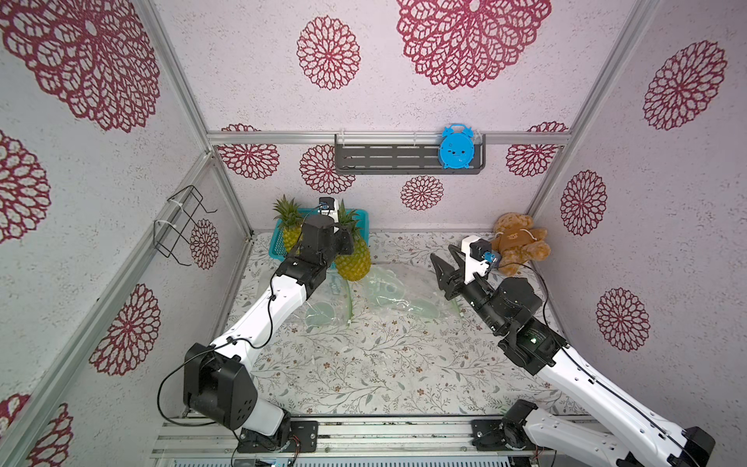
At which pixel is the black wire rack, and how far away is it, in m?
(164, 234), 0.734 m
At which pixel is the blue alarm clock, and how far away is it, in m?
(457, 148), 0.902 m
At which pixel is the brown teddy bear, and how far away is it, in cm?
(520, 243), 107.5 cm
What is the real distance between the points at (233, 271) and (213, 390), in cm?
79.6
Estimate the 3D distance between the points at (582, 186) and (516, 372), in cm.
63.0
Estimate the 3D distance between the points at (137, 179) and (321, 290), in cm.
60.4
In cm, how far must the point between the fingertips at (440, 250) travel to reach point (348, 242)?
22.1
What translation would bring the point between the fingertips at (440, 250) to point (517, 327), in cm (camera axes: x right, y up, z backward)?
9.7, -13.7, 15.3
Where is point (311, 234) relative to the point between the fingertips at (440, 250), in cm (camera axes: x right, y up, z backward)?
-27.4, 3.1, 7.1
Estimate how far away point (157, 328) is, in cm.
76.0
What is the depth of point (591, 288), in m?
0.91
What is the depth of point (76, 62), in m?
0.55
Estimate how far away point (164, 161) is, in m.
0.78
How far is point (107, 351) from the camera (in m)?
0.62
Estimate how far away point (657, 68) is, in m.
0.69
